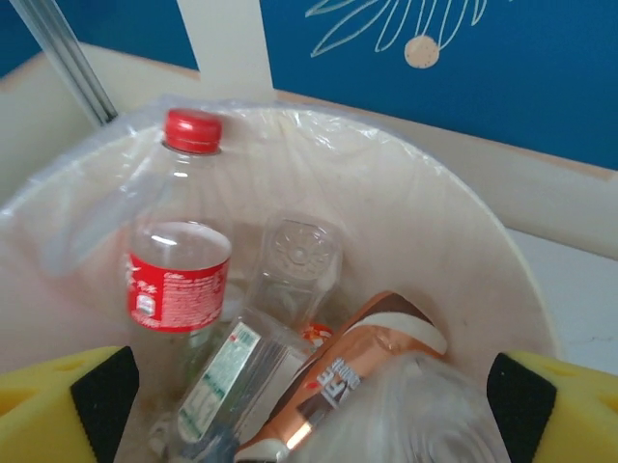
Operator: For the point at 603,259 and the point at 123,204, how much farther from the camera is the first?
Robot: 249 mm
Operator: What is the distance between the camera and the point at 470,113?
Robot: 416 mm
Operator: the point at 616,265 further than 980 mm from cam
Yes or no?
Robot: no
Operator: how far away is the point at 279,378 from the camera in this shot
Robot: 246 mm
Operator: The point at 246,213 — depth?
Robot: 276 mm
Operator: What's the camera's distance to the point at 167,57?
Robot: 559 mm
